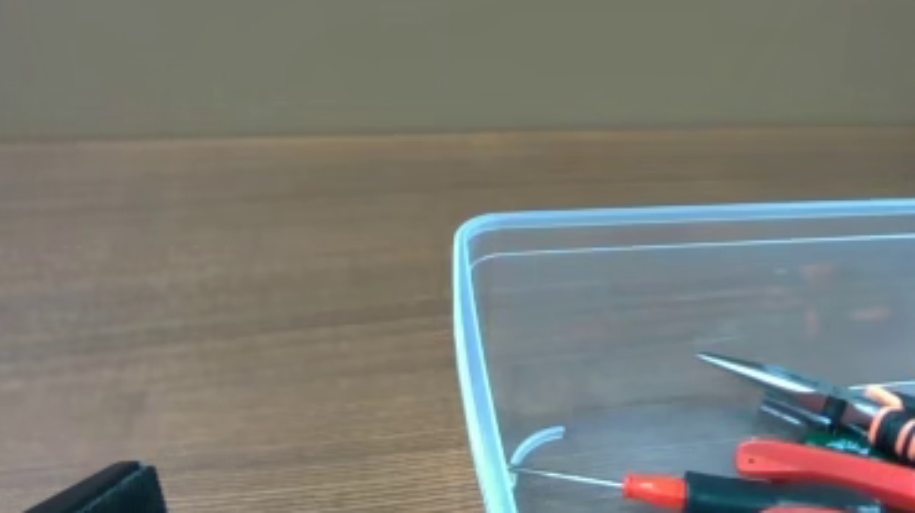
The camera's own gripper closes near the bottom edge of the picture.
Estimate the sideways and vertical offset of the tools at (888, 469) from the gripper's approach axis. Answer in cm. Right by 13.1cm and down by 15.4cm
